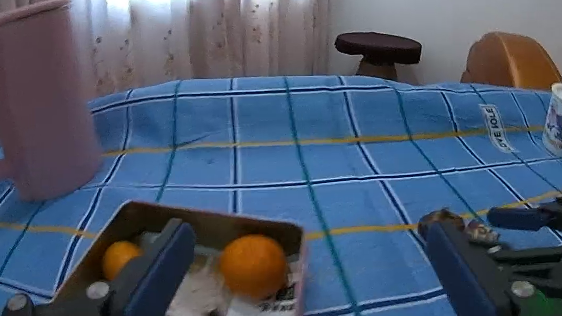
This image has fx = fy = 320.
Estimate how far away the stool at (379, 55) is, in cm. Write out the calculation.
True size ≈ 56.6 cm
Endpoints: (336, 49), (419, 61)
Size in the image = √((419 - 336)² + (61 - 49)²) = 84 px
Depth = focal length · true size / size in the image = 320 · 56.6 / 84 = 215.6 cm
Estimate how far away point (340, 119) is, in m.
0.42
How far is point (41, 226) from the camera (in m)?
0.23
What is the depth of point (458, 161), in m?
0.38
